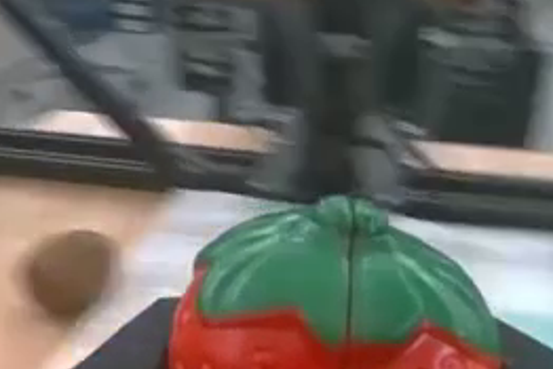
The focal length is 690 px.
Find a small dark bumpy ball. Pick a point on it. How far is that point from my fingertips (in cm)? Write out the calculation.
Where the fingertips would meet: pixel (299, 347), depth ≈ 10.9 cm
Small dark bumpy ball: pixel (70, 266), depth ≈ 44.1 cm
Ahead = object depth - fingertip depth = 44.1 - 10.9 = 33.2 cm
Right of the fingertips ≈ -11.5 cm
Down from the fingertips ≈ 0.5 cm
Straight-line distance = sqrt(ahead^2 + right^2 + down^2) = sqrt(33.2^2 + (-11.5)^2 + 0.5^2) = 35.1 cm
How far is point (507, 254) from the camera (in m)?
0.518
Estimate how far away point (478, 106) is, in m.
2.318
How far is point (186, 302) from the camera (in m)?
0.088
